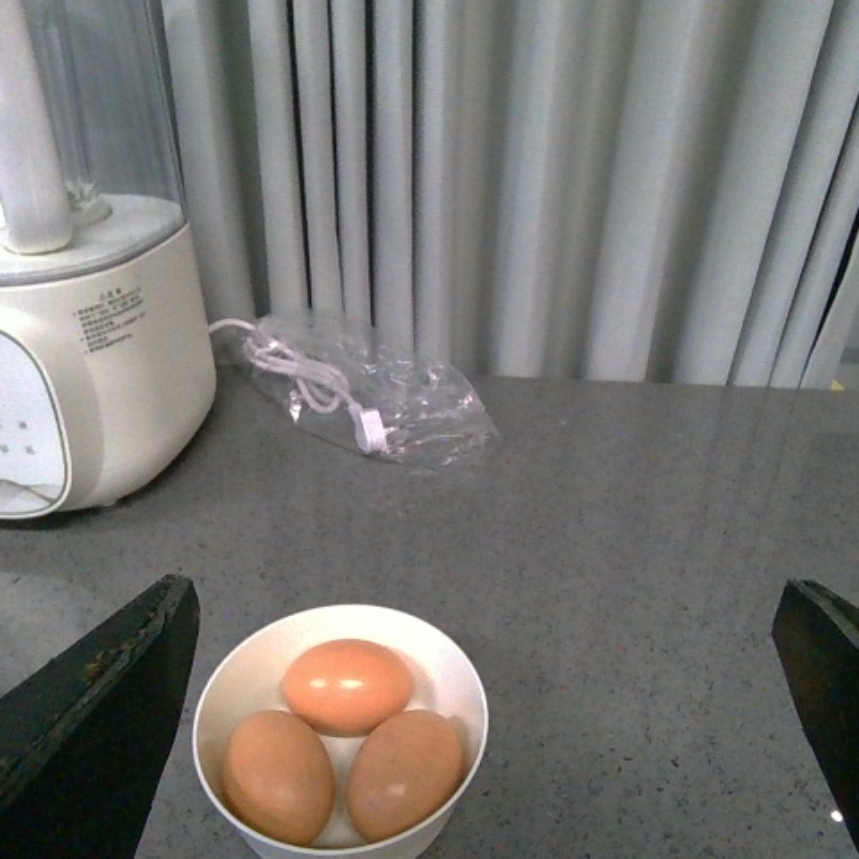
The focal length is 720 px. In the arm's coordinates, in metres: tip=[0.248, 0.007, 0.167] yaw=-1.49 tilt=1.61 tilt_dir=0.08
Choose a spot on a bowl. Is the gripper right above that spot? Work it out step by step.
Bowl: at (242, 688)
Going straight down, the gripper lands: below the image
Gap right in the image ≈ -0.086 m
Gap up in the image ≈ 0.143 m
Image right, in the arm's axes = (cos(yaw), sin(yaw)) = (cos(-1.49), sin(-1.49)) = (0.081, -0.997)
Image up, in the arm's axes = (-sin(yaw), cos(yaw)) = (0.997, 0.081)
Move = gap right × image right + gap up × image up = -0.086 × (0.081, -0.997) + 0.143 × (0.997, 0.081) = (0.136, 0.097) m
New position = tip + move = (0.248, 0.007) + (0.136, 0.097) = (0.384, 0.104) m
Length of the move = √(0.136² + 0.097²) = 0.167 m
Lined up (within 0.02 m)? 0.167 ≥ 0.02, so no
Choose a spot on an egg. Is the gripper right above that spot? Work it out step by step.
Egg: at (346, 684)
Going straight down, the gripper lands: below the image
Gap right in the image ≈ -0.041 m
Gap up in the image ≈ 0.143 m
Image right, in the arm's axes = (cos(yaw), sin(yaw)) = (cos(-1.49), sin(-1.49)) = (0.081, -0.997)
Image up, in the arm's axes = (-sin(yaw), cos(yaw)) = (0.997, 0.081)
Move = gap right × image right + gap up × image up = -0.041 × (0.081, -0.997) + 0.143 × (0.997, 0.081) = (0.139, 0.052) m
New position = tip + move = (0.248, 0.007) + (0.139, 0.052) = (0.387, 0.059) m
Length of the move = √(0.139² + 0.052²) = 0.148 m
Lined up (within 0.02 m)? 0.148 ≥ 0.02, so no
